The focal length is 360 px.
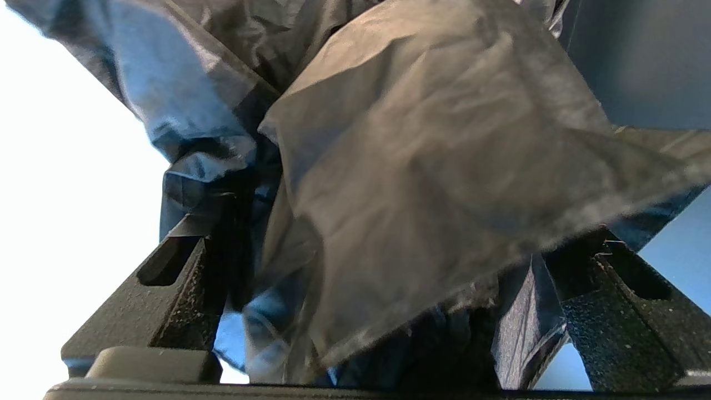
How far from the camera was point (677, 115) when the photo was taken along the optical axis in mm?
276
